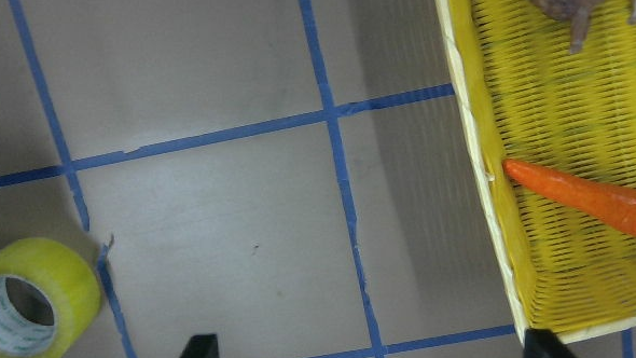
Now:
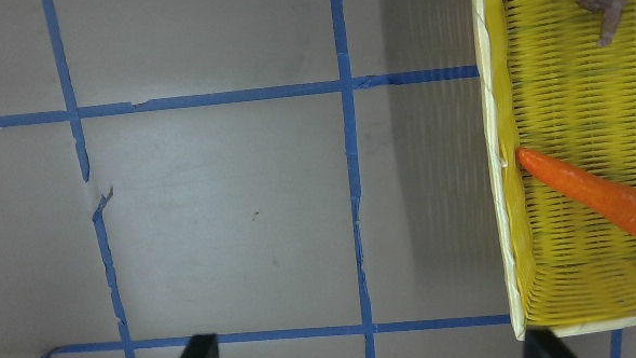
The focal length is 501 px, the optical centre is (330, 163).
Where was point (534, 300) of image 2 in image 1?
[537, 308]
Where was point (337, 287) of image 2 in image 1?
[343, 312]
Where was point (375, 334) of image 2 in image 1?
[386, 356]
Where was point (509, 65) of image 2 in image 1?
[486, 79]
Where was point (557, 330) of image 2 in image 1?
[564, 336]
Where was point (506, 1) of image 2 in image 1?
[475, 19]
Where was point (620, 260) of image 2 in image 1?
[619, 260]
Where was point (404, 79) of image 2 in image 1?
[386, 102]
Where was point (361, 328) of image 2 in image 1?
[371, 351]
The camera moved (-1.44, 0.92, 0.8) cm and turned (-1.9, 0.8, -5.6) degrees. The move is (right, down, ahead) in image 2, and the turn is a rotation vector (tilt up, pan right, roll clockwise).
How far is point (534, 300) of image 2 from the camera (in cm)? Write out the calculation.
Match in image 1: (537, 308)
Lens distortion: small
With the camera's turn undone = (537, 308) rotated by (1.9, -0.8, 5.6) degrees = (513, 308)
Shift in x = 513 - 534 = -21 px
Pixels from centre = 513 - 330 = 183 px
Depth = (focal length * move right - pixels from centre * move ahead) / shift = (501 * (-1.44) - 183 * 0.8) / (-21) = (-721.44 - 146.4) / (-21) = -867.84 / (-21) = 41.3 cm
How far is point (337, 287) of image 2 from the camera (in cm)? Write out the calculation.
Match in image 1: (343, 312)
Lens distortion: small
With the camera's turn undone = (343, 312) rotated by (1.9, -0.8, 5.6) degrees = (322, 294)
Shift in x = 322 - 337 = -15 px
Pixels from centre = 322 - 330 = -8 px
Depth = (focal length * move right - pixels from centre * move ahead) / shift = (501 * (-1.44) - (-8) * 0.8) / (-15) = (-721.44 - (-6.4)) / (-15) = -715.04 / (-15) = 47.7 cm
